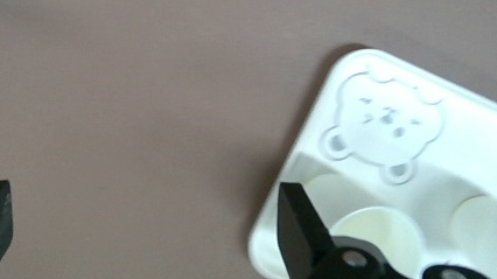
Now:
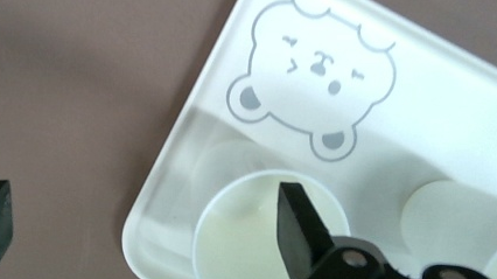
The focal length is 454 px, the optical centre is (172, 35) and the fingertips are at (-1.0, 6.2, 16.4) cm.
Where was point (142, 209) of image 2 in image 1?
[263, 226]
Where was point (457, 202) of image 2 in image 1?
[494, 212]
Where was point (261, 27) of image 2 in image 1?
[344, 92]
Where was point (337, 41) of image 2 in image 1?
[400, 99]
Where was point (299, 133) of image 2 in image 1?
[373, 166]
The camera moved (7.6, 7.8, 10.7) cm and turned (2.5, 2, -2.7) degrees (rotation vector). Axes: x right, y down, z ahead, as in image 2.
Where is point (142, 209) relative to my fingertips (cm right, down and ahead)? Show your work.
In image 1: (263, 226)
Lens distortion: small
With the camera's turn undone = (263, 226) rotated by (-2.5, -2, 2.7) degrees = (239, 252)
Parallax in x = 239 - 142 = 97 px
Pixels from centre = 239 - 172 = 67 px
Depth = (focal length * move right - pixels from centre * move ahead) / parallax = (454 * 7.6 - 67 * 10.7) / 97 = (3450.4 - 716.9) / 97 = 2733.5 / 97 = 28.2 cm
Right of the camera = (x - centre x) * depth / focal length = (142 - 172) * 28.2 / 454 = -1.9 cm
Down from the camera = (y - centre y) * depth / focal length = (209 - 35) * 28.2 / 454 = 10.8 cm
Offset = (right, down, depth) - fingertips = (-1.9, 10.8, 28.2) - (-1.0, 6.2, 16.4) = (-0.9, 4.6, 11.8) cm
Would closing now pinch that exact spot? no
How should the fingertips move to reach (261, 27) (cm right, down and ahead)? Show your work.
In image 1: (344, 92)
Lens distortion: small
With the camera's turn undone = (344, 92) rotated by (-2.5, -2, 2.7) degrees = (324, 119)
Parallax in y = 119 - 27 = 92 px
Pixels from centre = 119 - 35 = 84 px
Depth = (focal length * move down - pixels from centre * move ahead) / parallax = (454 * 7.8 - 84 * 10.7) / 92 = (3541.2 - 898.8) / 92 = 2642.4 / 92 = 28.7 cm
Right of the camera = (x - centre x) * depth / focal length = (261 - 172) * 28.7 / 454 = 5.6 cm
Down from the camera = (y - centre y) * depth / focal length = (27 - 35) * 28.7 / 454 = -0.5 cm
Offset = (right, down, depth) - fingertips = (5.6, -0.5, 28.7) - (-1.0, 6.2, 16.4) = (6.6, -6.7, 12.3) cm
Would closing now pinch that exact spot? no
